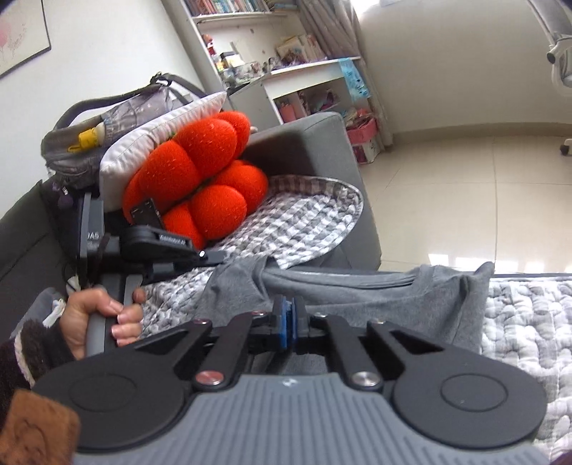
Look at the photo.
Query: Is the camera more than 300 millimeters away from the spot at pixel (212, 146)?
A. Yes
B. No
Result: A.
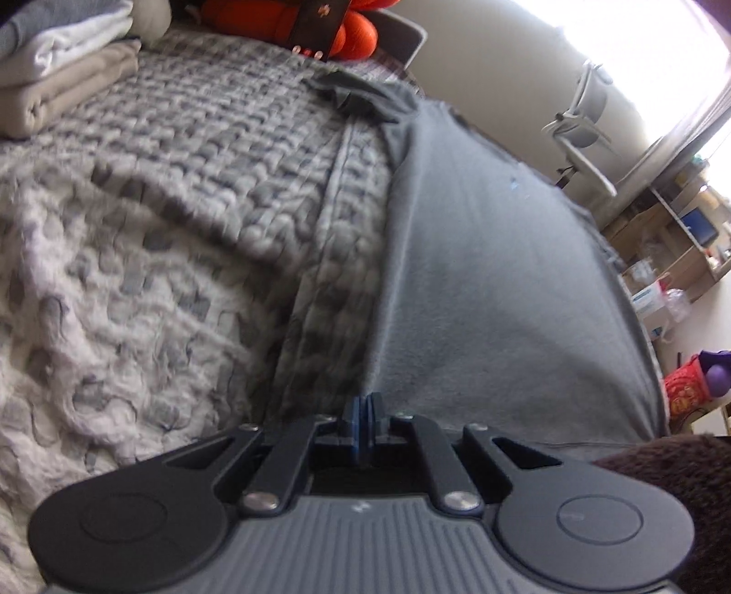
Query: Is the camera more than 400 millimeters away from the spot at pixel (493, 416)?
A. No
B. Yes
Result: A.
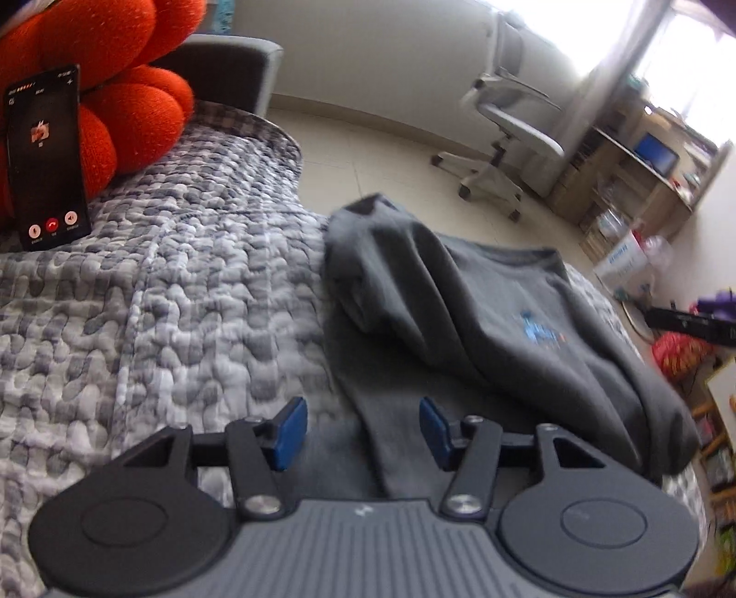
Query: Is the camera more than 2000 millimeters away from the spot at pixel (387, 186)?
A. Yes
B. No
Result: B.
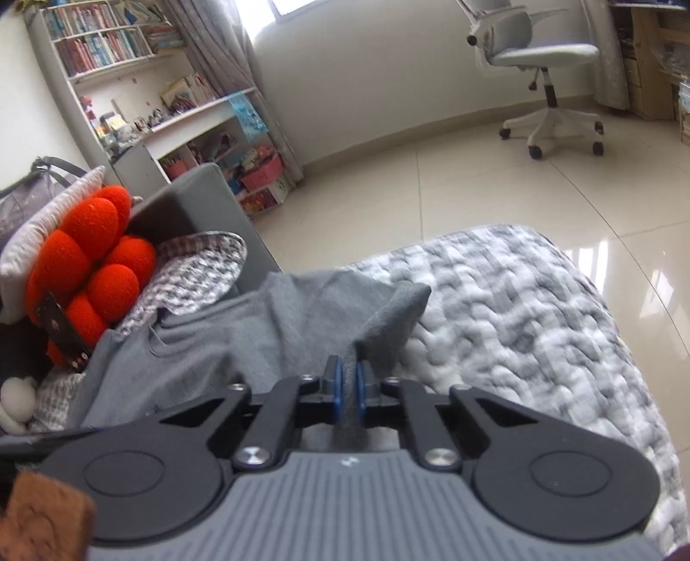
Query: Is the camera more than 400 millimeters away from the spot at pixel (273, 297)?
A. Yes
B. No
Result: B.
